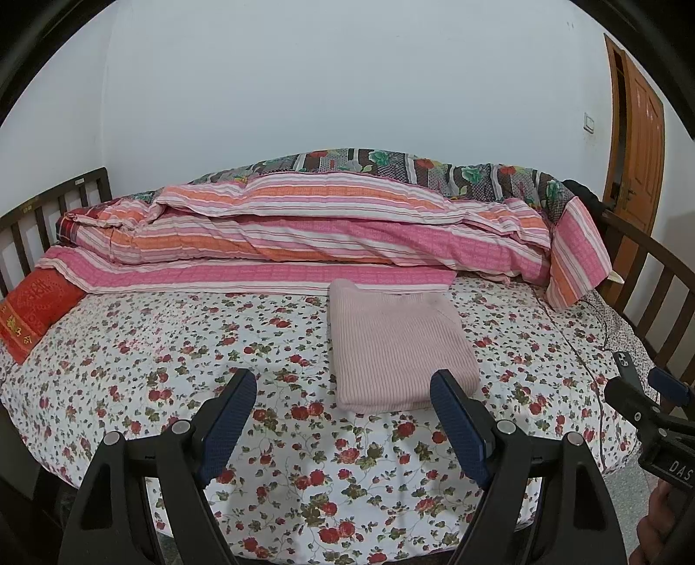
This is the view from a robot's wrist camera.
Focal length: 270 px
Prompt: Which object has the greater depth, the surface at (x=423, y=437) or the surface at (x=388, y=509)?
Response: surface at (x=423, y=437)

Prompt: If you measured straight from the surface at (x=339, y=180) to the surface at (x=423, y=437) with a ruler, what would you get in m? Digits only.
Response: 0.564

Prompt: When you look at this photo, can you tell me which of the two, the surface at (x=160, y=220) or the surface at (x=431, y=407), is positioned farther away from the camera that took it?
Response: surface at (x=160, y=220)

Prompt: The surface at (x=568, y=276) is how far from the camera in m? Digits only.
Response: 0.506

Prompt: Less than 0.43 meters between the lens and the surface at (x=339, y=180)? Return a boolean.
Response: False

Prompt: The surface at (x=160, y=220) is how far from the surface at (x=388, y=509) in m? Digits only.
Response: 0.787

